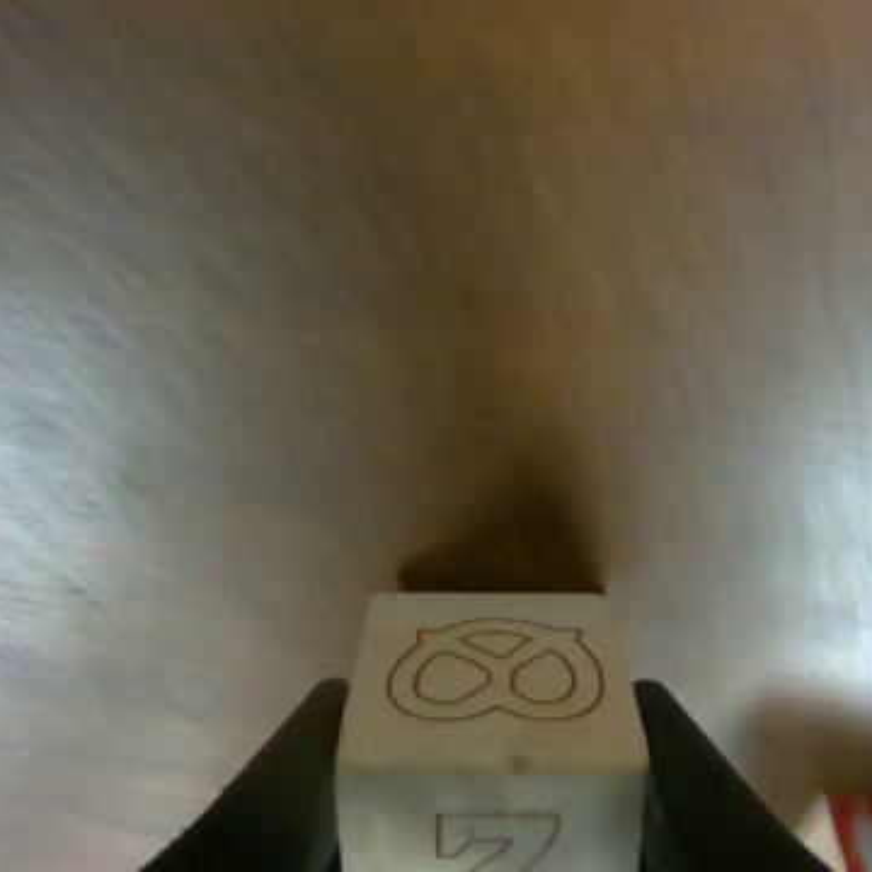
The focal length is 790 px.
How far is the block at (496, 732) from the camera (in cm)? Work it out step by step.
True span ~ 2.8 cm
Edge pixels: (342, 732), (643, 732)
Apparent span = 643 - 342 = 301 px
Depth = focal length * true span / apparent span = 790 * 2.8 / 301 = 7.3 cm
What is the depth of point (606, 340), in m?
0.08
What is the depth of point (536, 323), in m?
0.08
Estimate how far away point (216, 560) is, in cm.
10.4
